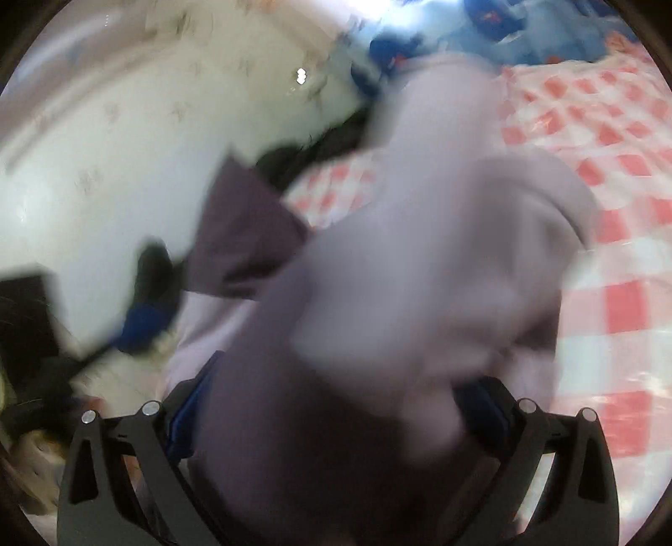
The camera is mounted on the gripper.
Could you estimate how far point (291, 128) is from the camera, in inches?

about 44.8 in

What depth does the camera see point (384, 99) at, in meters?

about 0.802 m

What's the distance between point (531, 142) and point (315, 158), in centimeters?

about 69.0 cm

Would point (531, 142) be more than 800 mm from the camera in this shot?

no

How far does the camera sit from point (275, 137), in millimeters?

about 1130 mm

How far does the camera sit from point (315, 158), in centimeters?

about 84.1 cm

